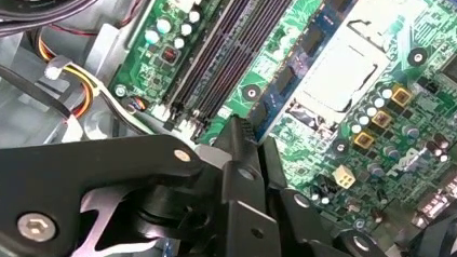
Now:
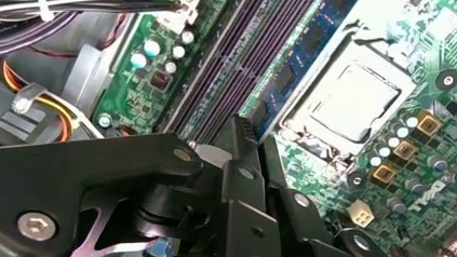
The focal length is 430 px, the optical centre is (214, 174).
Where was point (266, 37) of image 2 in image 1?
[261, 18]
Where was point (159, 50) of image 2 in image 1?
[169, 28]
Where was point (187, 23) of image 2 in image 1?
[194, 4]
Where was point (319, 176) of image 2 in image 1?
[307, 143]
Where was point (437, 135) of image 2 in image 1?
[409, 106]
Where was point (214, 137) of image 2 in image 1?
[215, 110]
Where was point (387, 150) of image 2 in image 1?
[366, 119]
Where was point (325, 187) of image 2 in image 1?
[313, 153]
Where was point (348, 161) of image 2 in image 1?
[332, 129]
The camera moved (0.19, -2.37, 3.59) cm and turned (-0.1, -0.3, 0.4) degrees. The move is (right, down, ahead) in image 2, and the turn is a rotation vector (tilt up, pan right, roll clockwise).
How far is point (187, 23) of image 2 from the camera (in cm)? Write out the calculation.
In image 1: (194, 4)
Lens distortion: small
Corrected for the turn = (194, 4) rotated by (0.1, 0.3, -0.4) degrees = (195, 3)
Disparity in y = 3 - 23 = -20 px
Pixels from centre = 3 - 174 = -171 px
Depth = (focal length * move down - pixels from centre * move ahead) / disparity = (430 * (-2.37) - (-171) * 3.59) / (-20) = (-1019.1 - (-613.89)) / (-20) = -405.21 / (-20) = 20.3 cm
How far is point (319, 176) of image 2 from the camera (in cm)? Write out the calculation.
In image 1: (307, 143)
Lens distortion: small
Corrected for the turn = (307, 143) rotated by (0.1, 0.3, -0.4) degrees = (309, 142)
Disparity in y = 142 - 176 = -34 px
Pixels from centre = 142 - 174 = -32 px
Depth = (focal length * move down - pixels from centre * move ahead) / disparity = (430 * (-2.37) - (-32) * 3.59) / (-34) = (-1019.1 - (-114.88)) / (-34) = -904.22 / (-34) = 26.6 cm
